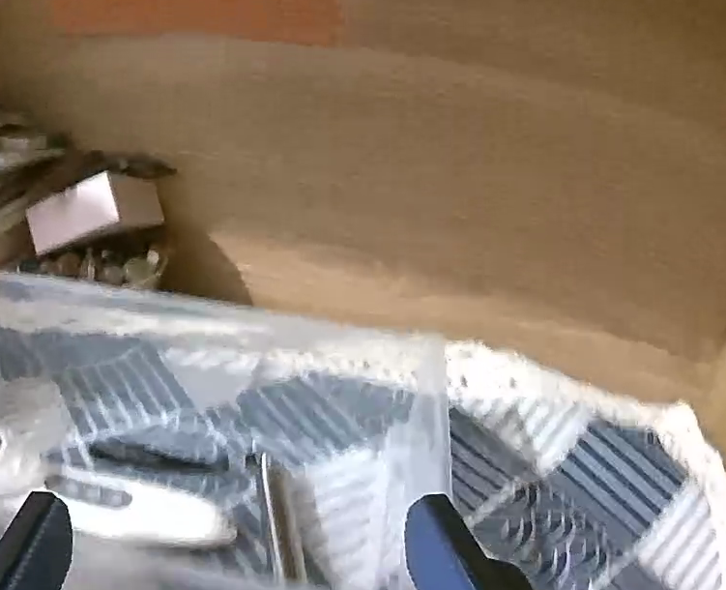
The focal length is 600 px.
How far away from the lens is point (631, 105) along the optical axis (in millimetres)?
344

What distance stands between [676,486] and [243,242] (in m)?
0.338

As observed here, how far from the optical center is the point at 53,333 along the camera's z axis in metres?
0.350

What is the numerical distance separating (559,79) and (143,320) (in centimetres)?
30.3

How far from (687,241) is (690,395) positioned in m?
0.116

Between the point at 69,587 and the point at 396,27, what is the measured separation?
349mm

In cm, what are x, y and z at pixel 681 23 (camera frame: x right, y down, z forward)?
(21.0, -17.3, 31.3)

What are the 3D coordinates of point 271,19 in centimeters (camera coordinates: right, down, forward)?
(-5.2, -18.1, 35.9)

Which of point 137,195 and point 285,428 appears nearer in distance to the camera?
point 285,428

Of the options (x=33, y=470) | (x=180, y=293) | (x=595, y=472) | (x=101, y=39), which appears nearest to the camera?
(x=33, y=470)

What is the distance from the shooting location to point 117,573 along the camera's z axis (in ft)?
0.534

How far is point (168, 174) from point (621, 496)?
1.221 feet

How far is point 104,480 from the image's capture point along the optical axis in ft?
0.803

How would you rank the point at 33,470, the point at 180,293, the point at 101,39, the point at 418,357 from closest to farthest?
the point at 33,470, the point at 418,357, the point at 101,39, the point at 180,293

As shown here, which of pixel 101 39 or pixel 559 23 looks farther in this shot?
pixel 101 39

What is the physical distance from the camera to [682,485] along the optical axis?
306 mm

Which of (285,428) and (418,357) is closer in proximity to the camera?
(418,357)

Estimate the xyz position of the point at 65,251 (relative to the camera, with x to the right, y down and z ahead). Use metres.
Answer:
(-0.202, -0.033, 0.373)

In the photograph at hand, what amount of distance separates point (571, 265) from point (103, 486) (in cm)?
32.4

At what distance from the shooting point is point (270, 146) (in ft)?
1.309

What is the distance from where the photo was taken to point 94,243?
14.90 inches

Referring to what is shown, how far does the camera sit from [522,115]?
36.3cm

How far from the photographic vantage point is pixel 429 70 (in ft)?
1.181
